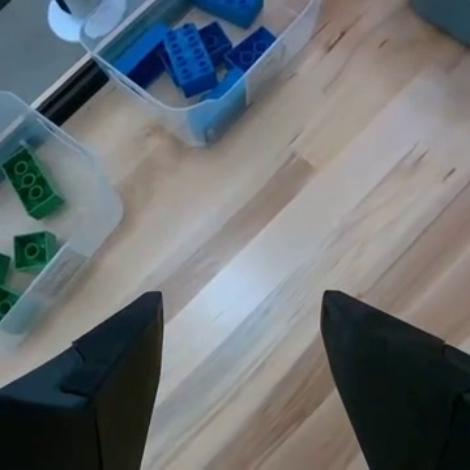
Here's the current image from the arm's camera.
- Which edge of the green brick at (25, 175), right or left as the camera sees it, should a person grab to hold it at the end farthest from the gripper?
A. right
B. left
- B
- Of the gripper's left or right sides in the wrist camera view, which one has the green brick at (25, 175)?
A. left
B. right
- A
